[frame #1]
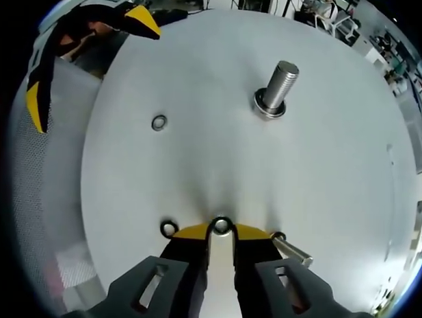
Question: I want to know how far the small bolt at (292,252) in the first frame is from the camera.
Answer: 7.5 cm from the camera.

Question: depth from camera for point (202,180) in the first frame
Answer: The depth is 13.2 cm.

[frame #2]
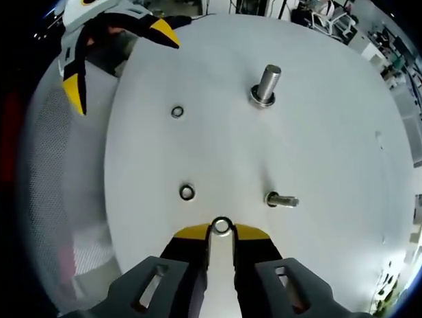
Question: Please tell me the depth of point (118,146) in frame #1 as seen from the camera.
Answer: Around 14.6 cm.

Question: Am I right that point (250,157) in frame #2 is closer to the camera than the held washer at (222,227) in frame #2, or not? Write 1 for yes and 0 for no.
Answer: 0

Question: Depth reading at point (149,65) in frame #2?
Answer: It's about 22.7 cm away.

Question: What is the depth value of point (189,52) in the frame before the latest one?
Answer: The depth is 18.0 cm.

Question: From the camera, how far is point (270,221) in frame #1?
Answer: Somewhere near 12.0 cm.

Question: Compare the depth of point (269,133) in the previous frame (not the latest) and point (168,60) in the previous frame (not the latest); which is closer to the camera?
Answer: Should be point (269,133) in the previous frame (not the latest).

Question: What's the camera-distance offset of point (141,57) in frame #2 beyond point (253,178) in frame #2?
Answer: by 7.2 cm

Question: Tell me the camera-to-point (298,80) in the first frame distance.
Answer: Its depth is about 16.2 cm.

